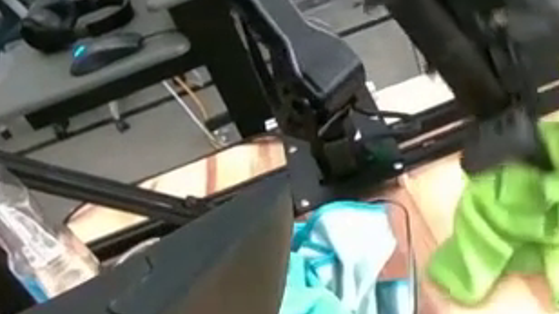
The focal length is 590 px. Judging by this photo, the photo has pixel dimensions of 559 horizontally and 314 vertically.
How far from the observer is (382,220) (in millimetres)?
458

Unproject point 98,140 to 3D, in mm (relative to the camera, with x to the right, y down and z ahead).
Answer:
(-815, -86, 2963)

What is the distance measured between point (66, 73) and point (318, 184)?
0.625 meters

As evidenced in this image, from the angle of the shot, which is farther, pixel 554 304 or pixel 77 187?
pixel 77 187

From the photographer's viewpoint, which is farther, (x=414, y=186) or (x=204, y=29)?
(x=204, y=29)

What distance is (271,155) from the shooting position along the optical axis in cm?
77.8

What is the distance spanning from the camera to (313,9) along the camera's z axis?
342.8 centimetres

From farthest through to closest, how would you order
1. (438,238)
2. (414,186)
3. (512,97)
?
(414,186), (438,238), (512,97)

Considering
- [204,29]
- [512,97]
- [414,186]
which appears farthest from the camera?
[204,29]

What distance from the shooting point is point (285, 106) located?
1.964ft

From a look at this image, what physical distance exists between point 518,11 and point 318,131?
0.890 ft

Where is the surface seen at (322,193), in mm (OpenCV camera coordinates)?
(48, 39, 645)

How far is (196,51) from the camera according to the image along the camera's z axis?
105.2cm

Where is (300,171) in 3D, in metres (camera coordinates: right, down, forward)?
(0.026, 0.016, 0.682)

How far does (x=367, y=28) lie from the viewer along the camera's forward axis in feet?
9.703

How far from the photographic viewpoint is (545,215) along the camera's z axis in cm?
46.7

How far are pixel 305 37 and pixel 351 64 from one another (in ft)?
0.172

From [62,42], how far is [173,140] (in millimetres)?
1503

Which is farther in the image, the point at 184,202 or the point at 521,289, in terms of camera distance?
the point at 184,202

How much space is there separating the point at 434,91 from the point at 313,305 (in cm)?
41.7

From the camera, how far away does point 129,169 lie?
2.646 metres

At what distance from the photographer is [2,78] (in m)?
1.183
